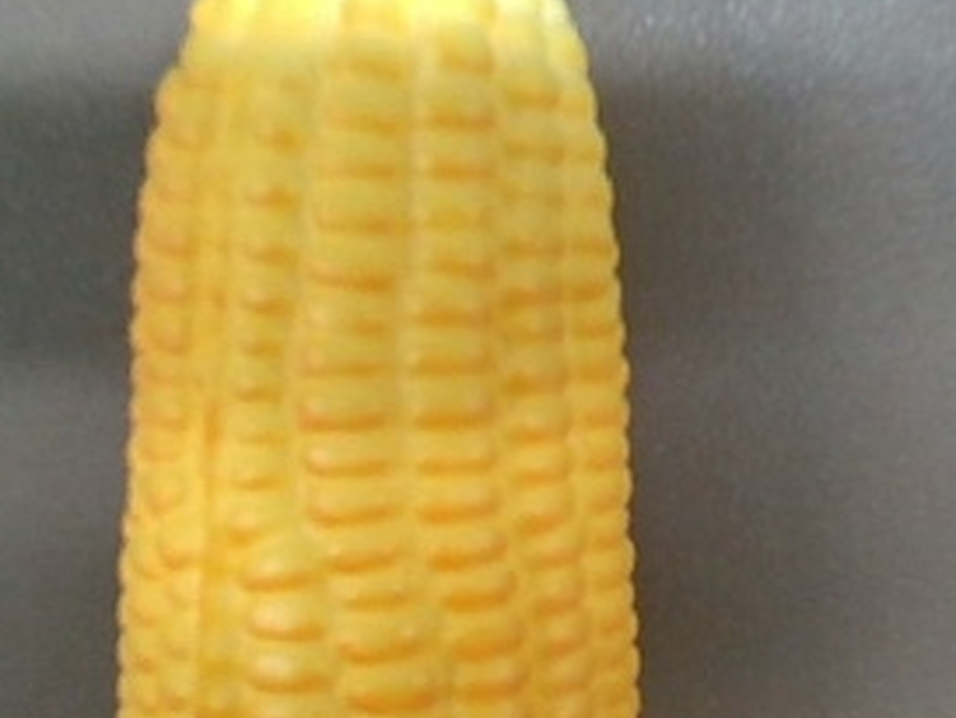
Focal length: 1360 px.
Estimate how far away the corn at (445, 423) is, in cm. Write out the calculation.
Actual span ≈ 4.3 cm
Edges: (131, 423), (628, 423)
Apparent span = 628 - 131 = 497 px
Depth = focal length × actual span / apparent span = 1360 × 4.3 / 497 = 11.8 cm
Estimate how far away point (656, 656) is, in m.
0.150
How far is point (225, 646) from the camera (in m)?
0.112
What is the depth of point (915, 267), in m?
0.140
